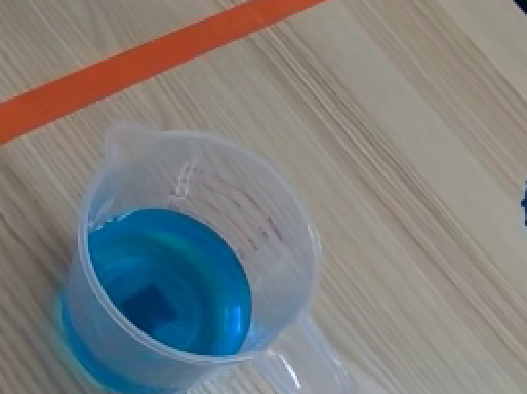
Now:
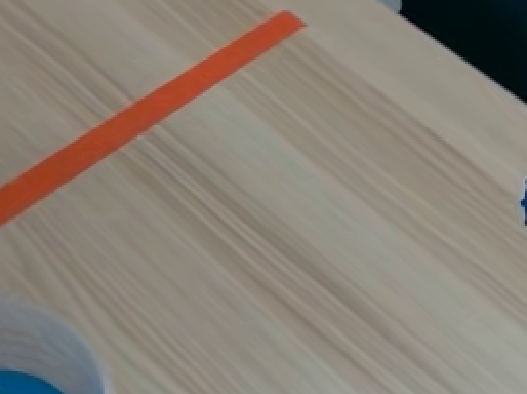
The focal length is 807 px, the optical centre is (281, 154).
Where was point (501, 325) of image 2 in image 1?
out of view
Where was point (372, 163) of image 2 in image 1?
[462, 102]
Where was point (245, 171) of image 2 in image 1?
[357, 83]
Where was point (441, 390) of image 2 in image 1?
[510, 311]
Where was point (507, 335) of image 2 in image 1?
out of view
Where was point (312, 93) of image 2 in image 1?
[415, 27]
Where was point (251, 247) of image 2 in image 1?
[361, 152]
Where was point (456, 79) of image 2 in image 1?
out of view
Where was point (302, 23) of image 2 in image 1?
out of view
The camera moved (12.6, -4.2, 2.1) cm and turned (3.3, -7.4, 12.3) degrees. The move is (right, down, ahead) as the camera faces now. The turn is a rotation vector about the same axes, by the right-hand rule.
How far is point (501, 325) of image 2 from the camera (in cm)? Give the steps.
Same point in image 1: out of view, so can't triangulate
Depth by eye ~ 44.4 cm
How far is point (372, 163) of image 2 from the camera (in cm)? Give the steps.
Same point in image 1: (462, 102)
Lens distortion: small
Corrected for the turn = (462, 102) rotated by (-3.3, 7.4, -12.3) degrees = (563, 97)
Disparity in x = 563 - 372 = 191 px
Pixels from centre = 563 - 281 = 282 px
Depth = (focal length * move right - pixels from centre * move ahead) / disparity = (807 * 12.6 - 282 * 2.1) / 191 = (10168.2 - 592.2) / 191 = 9576 / 191 = 50.1 cm
